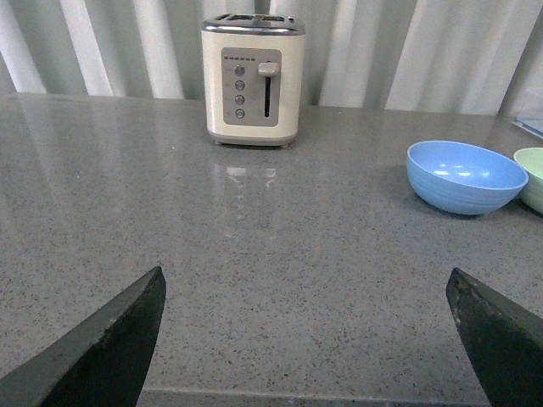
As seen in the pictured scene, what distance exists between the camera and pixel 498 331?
8.1 cm

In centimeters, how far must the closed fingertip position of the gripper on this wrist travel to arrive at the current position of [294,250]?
24.3

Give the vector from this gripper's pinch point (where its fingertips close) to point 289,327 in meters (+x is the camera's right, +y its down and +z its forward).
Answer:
(0.005, 0.071, 0.160)

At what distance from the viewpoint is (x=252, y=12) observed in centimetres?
68.5

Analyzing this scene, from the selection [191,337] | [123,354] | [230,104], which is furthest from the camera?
[230,104]

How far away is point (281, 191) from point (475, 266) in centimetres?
23.5

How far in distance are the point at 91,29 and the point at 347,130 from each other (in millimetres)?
575

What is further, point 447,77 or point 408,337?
point 447,77

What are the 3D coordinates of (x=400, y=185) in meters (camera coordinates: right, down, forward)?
(0.181, -0.033, 0.471)

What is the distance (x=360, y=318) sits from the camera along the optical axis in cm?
27.1

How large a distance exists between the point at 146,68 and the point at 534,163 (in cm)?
76.9

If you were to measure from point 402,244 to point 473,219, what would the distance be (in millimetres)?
116

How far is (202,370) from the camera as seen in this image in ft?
0.754

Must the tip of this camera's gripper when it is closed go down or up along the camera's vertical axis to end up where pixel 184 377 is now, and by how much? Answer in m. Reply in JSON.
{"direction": "down", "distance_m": 0.092}

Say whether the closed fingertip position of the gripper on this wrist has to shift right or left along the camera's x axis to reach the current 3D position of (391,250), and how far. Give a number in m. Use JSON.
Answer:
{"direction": "right", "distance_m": 0.115}

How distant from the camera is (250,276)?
0.309 m

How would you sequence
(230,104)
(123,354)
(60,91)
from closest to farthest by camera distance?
1. (123,354)
2. (230,104)
3. (60,91)

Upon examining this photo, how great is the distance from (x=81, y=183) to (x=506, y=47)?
84.7 centimetres

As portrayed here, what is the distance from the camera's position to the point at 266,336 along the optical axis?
25.4cm

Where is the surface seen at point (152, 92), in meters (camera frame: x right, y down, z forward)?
(-0.289, -0.281, 0.818)

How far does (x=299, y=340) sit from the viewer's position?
0.825ft

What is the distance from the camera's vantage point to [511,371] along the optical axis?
0.078 m

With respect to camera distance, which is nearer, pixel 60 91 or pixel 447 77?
pixel 447 77

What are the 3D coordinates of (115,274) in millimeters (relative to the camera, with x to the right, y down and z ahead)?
(-141, 60, 306)

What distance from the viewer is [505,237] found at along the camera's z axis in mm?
372

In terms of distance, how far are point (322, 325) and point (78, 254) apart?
9.49 inches

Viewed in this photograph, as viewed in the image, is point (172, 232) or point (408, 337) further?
point (172, 232)
